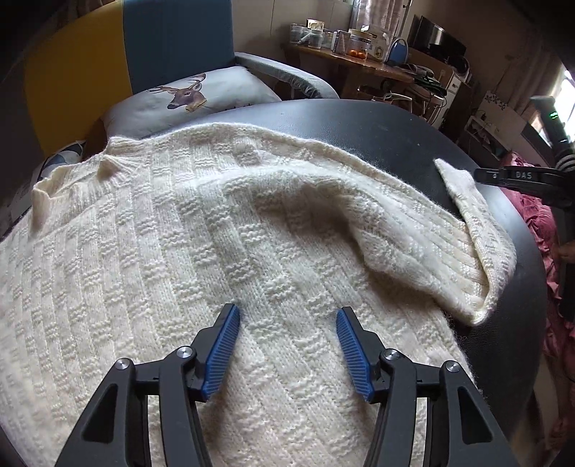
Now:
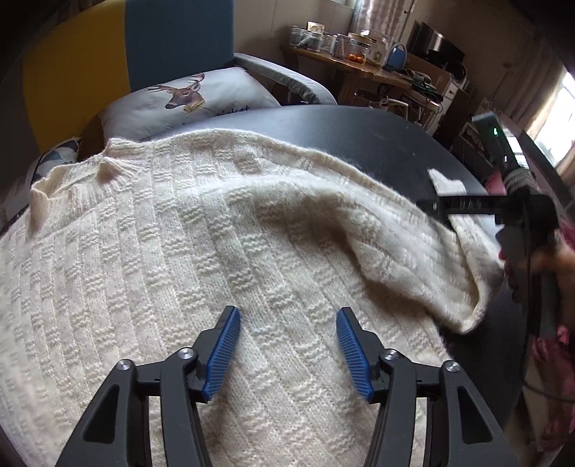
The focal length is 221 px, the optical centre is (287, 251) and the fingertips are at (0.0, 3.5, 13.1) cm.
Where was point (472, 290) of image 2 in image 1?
[483, 280]
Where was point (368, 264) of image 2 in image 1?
[371, 253]
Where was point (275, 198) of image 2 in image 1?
[274, 187]
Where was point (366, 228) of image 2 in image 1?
[368, 216]
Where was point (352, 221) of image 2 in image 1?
[353, 209]
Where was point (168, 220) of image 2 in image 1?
[166, 213]
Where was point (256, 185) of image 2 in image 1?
[254, 174]
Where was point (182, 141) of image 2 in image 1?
[181, 136]
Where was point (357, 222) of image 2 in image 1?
[359, 209]
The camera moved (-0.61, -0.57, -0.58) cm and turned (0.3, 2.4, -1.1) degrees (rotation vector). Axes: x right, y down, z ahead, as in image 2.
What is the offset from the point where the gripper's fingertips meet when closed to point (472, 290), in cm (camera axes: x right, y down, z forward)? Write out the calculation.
In image 1: (483, 280)
Lens distortion: too large to triangulate
Estimated depth ≈ 15.6 cm
Right of the camera ≈ 18.0 cm
Down from the camera ≈ 3.8 cm
Offset = (right, down, depth) - fingertips = (18.0, 3.8, 15.6) - (0.0, 3.5, 13.1) = (18.0, 0.3, 2.5) cm
Between the fingers? no
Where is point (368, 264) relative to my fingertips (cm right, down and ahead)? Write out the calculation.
In image 1: (371, 253)
Lens distortion: small
With the camera's turn undone = (371, 253) rotated by (-0.3, -2.4, 1.1) degrees = (361, 256)
Parallax in y = 256 - 264 = -8 px, too small to triangulate
Estimated depth ≈ 13.5 cm
Right of the camera ≈ 5.2 cm
Down from the camera ≈ 0.8 cm
Offset = (right, down, depth) - fingertips = (5.2, 0.8, 13.5) - (0.0, 3.5, 13.1) = (5.2, -2.7, 0.4) cm
Between the fingers? no
